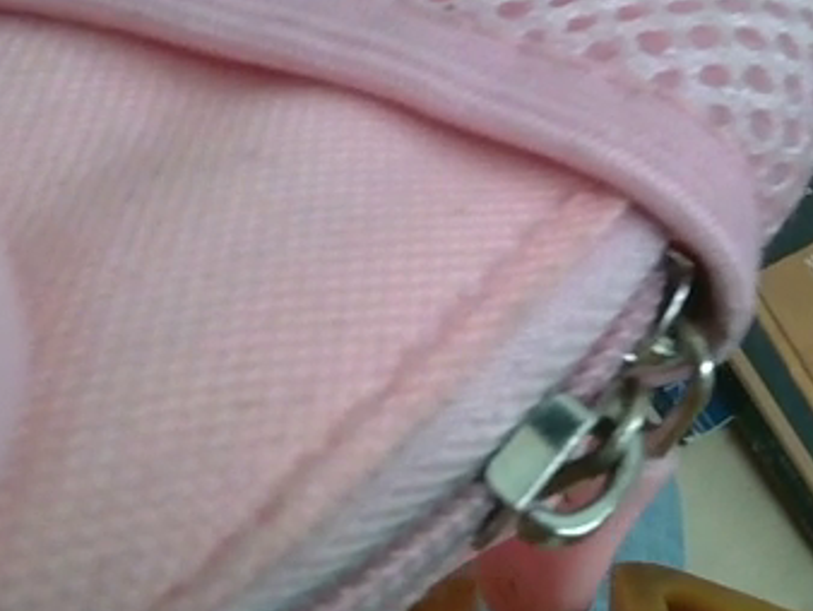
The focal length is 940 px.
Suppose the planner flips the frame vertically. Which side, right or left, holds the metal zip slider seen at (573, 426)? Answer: right
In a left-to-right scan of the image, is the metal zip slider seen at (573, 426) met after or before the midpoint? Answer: after
